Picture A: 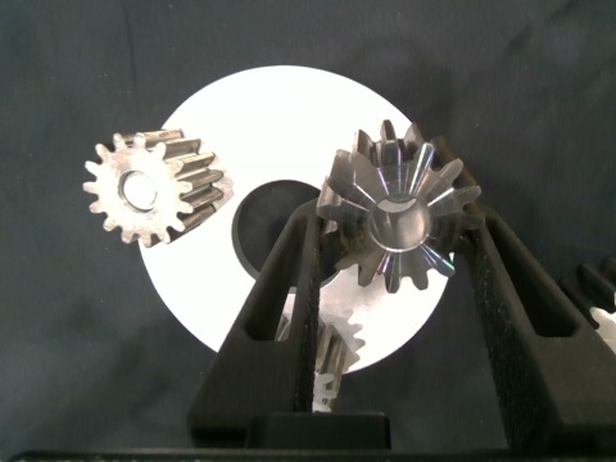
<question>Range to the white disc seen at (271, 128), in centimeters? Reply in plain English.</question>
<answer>The white disc seen at (271, 128) appears at a camera distance of 17.0 centimetres.</answer>
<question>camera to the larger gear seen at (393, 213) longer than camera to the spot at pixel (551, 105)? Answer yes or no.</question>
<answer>no</answer>
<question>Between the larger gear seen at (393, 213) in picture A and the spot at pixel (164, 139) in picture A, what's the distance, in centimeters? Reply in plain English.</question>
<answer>The larger gear seen at (393, 213) in picture A and the spot at pixel (164, 139) in picture A are 10.3 centimetres apart.</answer>
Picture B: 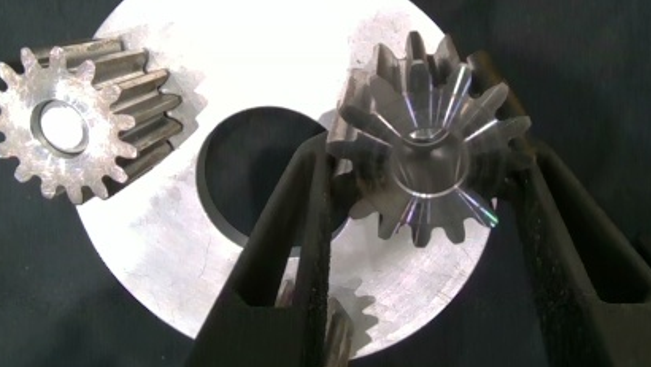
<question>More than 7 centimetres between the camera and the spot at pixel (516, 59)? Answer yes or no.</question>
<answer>yes</answer>
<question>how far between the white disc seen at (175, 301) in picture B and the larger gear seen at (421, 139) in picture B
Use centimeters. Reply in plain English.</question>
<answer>From the white disc seen at (175, 301) in picture B to the larger gear seen at (421, 139) in picture B it is 12.7 centimetres.</answer>
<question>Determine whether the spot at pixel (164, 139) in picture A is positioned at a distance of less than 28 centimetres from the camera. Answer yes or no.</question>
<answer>yes</answer>
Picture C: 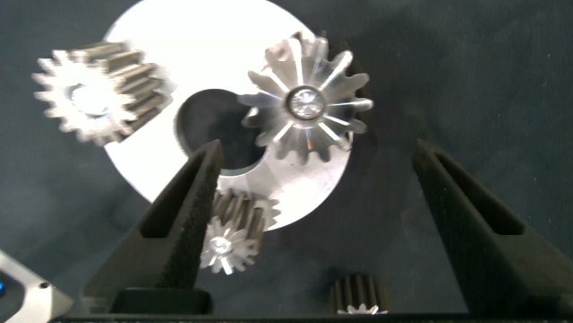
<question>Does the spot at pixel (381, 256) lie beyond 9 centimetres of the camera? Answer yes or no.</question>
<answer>yes</answer>
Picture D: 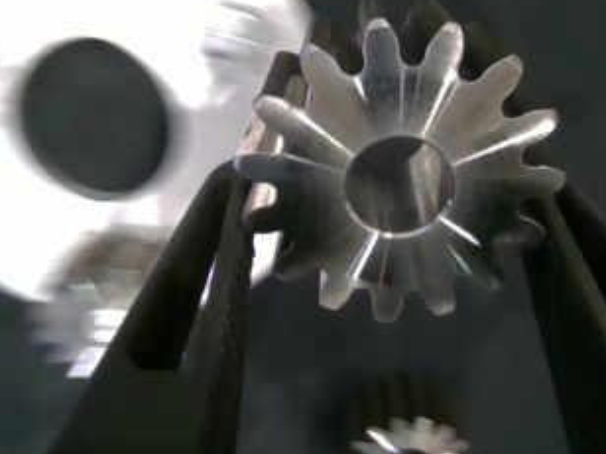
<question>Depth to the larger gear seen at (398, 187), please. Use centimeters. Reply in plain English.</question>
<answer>The larger gear seen at (398, 187) has a depth from the camera of 10.1 centimetres.</answer>
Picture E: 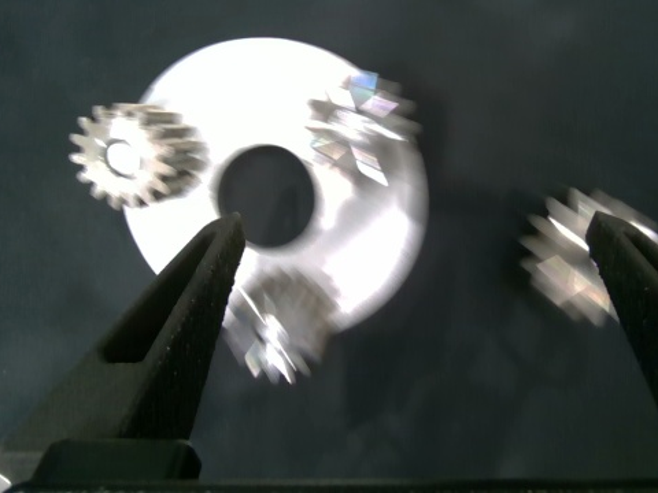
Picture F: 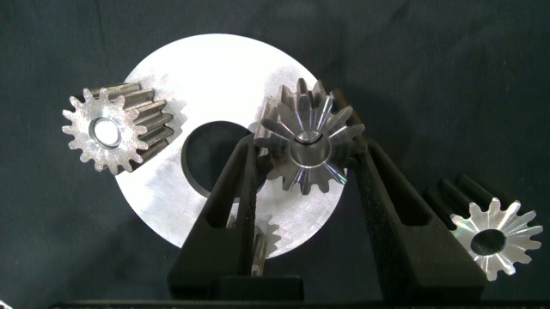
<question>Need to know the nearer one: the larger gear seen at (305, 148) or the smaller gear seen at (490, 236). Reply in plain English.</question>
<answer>Of the larger gear seen at (305, 148) and the smaller gear seen at (490, 236), the camera is closer to the larger gear.</answer>
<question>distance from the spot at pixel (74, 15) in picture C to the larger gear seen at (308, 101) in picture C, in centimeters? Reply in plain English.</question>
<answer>The Euclidean distance from the spot at pixel (74, 15) in picture C to the larger gear seen at (308, 101) in picture C measures 12.4 centimetres.</answer>
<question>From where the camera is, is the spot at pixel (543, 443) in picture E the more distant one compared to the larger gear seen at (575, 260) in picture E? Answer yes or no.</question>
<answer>yes</answer>
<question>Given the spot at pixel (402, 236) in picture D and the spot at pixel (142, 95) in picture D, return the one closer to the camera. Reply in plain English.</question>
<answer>Between the spot at pixel (142, 95) in picture D and the spot at pixel (402, 236) in picture D, the nearer to the camera turns out to be the spot at pixel (402, 236) in picture D.</answer>
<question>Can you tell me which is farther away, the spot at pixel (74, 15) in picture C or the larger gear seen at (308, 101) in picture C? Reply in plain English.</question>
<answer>Of the two, the spot at pixel (74, 15) in picture C and the larger gear seen at (308, 101) in picture C, the farther is the spot at pixel (74, 15) in picture C.</answer>
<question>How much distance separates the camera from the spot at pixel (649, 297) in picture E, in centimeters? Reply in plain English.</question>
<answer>Seen from the camera, the spot at pixel (649, 297) in picture E lies at a depth of 8.8 centimetres.</answer>
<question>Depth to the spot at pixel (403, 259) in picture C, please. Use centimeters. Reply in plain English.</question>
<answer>The distance from the camera to the spot at pixel (403, 259) in picture C is 19.8 centimetres.</answer>
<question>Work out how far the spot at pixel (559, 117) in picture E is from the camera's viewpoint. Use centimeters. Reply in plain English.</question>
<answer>Seen from the camera, the spot at pixel (559, 117) in picture E lies at a depth of 18.4 centimetres.</answer>
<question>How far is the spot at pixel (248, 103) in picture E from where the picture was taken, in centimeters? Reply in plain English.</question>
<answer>The image puts the spot at pixel (248, 103) in picture E at a depth of 19.8 centimetres.</answer>
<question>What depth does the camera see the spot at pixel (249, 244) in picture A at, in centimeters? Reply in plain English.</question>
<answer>Measured from the camera, the spot at pixel (249, 244) in picture A is 19.4 centimetres away.</answer>
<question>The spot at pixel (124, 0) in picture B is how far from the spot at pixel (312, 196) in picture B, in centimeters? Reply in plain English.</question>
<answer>Between the spot at pixel (312, 196) in picture B and the spot at pixel (124, 0) in picture B, the distance is 9.3 centimetres.</answer>
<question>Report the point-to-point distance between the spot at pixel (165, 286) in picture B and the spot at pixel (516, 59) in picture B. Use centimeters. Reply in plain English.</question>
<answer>The segment joining the spot at pixel (165, 286) in picture B and the spot at pixel (516, 59) in picture B has a length of 14.1 centimetres.</answer>
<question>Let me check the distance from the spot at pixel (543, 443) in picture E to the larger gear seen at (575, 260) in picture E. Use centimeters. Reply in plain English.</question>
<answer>distance from the spot at pixel (543, 443) in picture E to the larger gear seen at (575, 260) in picture E is roughly 10.4 centimetres</answer>
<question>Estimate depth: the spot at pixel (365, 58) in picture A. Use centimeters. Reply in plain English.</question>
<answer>The z-distance from the camera to the spot at pixel (365, 58) in picture A is 16.2 centimetres.</answer>
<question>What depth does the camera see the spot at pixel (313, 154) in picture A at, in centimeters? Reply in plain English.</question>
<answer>The distance from the camera to the spot at pixel (313, 154) in picture A is 17.0 centimetres.</answer>
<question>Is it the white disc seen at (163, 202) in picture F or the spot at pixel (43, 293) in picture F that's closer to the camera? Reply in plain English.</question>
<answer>Between the white disc seen at (163, 202) in picture F and the spot at pixel (43, 293) in picture F, the lens is nearest to the white disc seen at (163, 202) in picture F.</answer>
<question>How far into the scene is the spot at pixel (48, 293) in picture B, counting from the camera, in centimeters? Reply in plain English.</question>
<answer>The distance from the camera to the spot at pixel (48, 293) in picture B is 20.8 centimetres.</answer>
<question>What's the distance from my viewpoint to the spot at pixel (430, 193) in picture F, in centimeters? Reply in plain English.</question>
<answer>The depth at the spot at pixel (430, 193) in picture F is 16.2 centimetres.</answer>
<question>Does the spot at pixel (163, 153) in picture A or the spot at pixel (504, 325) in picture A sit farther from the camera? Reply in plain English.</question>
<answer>Seen from the camera, of the spot at pixel (163, 153) in picture A and the spot at pixel (504, 325) in picture A the further one is the spot at pixel (163, 153) in picture A.</answer>
